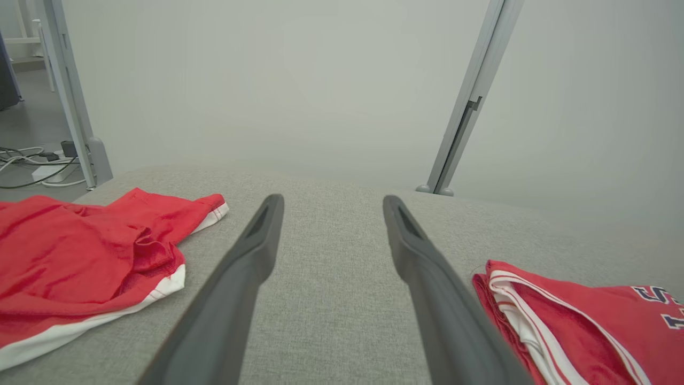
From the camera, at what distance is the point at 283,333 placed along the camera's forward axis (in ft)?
0.653

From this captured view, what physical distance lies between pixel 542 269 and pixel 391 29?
0.533 meters

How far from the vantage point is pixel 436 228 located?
346 millimetres

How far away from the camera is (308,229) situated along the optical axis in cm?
31.1

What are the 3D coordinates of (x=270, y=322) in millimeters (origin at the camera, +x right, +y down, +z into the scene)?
(-56, 108, 206)

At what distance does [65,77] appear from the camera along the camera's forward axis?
0.629 metres

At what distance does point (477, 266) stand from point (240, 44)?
64.3 centimetres

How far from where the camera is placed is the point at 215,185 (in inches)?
15.13

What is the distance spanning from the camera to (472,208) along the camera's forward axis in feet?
1.396

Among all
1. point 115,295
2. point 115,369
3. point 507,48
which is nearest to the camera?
point 115,369

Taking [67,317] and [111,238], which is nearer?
[67,317]

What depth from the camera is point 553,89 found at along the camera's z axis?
607 millimetres

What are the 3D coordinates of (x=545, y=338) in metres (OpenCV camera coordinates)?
(0.160, 0.119, 0.195)

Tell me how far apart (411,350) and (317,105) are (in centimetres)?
57.4

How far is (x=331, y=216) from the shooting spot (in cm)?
34.0

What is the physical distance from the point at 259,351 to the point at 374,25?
0.621 m

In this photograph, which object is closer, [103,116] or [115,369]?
[115,369]
